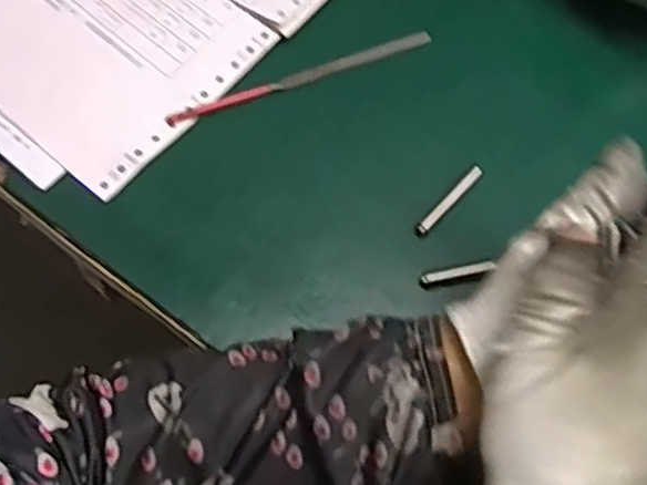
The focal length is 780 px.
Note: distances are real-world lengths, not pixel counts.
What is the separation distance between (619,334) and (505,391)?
0.139 ft

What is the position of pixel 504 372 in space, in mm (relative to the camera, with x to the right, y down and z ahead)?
(61, 44, 266)

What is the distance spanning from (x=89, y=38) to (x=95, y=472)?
25.0 centimetres

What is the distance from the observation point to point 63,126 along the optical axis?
16.20 inches

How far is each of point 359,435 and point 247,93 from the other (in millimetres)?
212

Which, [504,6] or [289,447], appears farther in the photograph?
[504,6]

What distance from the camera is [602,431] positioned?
9.97 inches

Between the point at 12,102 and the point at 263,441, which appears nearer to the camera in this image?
the point at 263,441

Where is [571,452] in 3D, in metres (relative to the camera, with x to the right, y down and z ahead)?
(0.080, 0.068, 0.252)

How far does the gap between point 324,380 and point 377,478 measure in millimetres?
42

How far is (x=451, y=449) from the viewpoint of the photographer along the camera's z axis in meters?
0.301

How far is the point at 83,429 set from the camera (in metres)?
0.303

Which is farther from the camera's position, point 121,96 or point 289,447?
point 121,96

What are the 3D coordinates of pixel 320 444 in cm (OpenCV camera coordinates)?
(-0.1, 7.6, 29.3)

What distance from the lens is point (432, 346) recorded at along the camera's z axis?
30.3cm

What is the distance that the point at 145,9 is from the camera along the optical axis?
44.4 centimetres

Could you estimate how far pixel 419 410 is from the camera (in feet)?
0.965

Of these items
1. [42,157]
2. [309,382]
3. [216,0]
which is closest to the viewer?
[309,382]

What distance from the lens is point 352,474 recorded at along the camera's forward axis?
0.988ft

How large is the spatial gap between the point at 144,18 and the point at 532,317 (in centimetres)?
29.2

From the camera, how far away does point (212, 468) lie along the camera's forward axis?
302 mm

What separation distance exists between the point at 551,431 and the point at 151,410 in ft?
0.493

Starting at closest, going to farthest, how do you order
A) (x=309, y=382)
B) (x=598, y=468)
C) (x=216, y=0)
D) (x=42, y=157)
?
(x=598, y=468)
(x=309, y=382)
(x=42, y=157)
(x=216, y=0)
